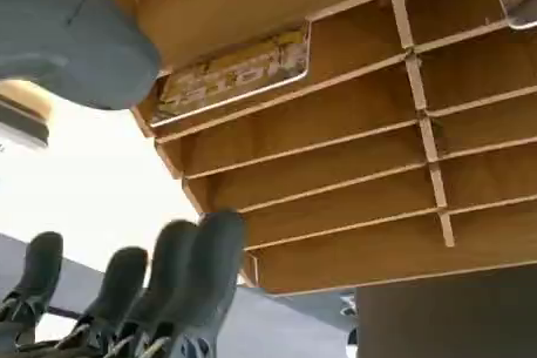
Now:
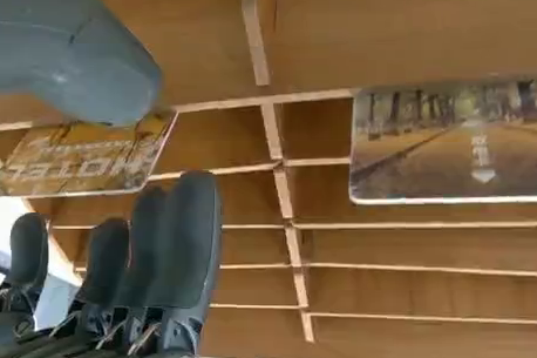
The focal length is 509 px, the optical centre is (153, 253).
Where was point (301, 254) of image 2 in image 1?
[437, 146]
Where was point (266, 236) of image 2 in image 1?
[394, 140]
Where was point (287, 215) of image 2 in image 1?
[421, 105]
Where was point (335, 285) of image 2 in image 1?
[469, 179]
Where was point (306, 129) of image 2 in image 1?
[430, 15]
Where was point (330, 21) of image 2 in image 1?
out of view
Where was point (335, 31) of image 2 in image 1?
out of view
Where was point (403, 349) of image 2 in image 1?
out of view
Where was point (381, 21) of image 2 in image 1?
out of view
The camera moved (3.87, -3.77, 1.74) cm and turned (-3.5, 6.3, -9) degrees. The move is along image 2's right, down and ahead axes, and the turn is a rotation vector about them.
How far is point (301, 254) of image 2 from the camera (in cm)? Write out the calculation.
In image 1: (437, 146)
Lens distortion: small
Corrected for the turn = (437, 146) rotated by (3.5, -6.3, 9) degrees = (385, 160)
Disparity in y = 160 - 254 = -94 px
Pixels from centre = 160 - 253 = -93 px
Depth = (focal length × move down - pixels from centre × move ahead) / disparity = (509 × (-3.77) - (-93) × 1.74) / (-94) = (-1918.93 - (-161.82)) / (-94) = -1757.11 / (-94) = 18.7 cm
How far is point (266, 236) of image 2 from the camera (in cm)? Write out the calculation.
In image 1: (394, 140)
Lens distortion: small
Corrected for the turn = (394, 140) rotated by (3.5, -6.3, 9) degrees = (348, 147)
Disparity in y = 147 - 236 = -89 px
Pixels from centre = 147 - 253 = -106 px
Depth = (focal length × move down - pixels from centre × move ahead) / disparity = (509 × (-3.77) - (-106) × 1.74) / (-89) = (-1918.93 - (-184.44)) / (-89) = -1734.49 / (-89) = 19.5 cm
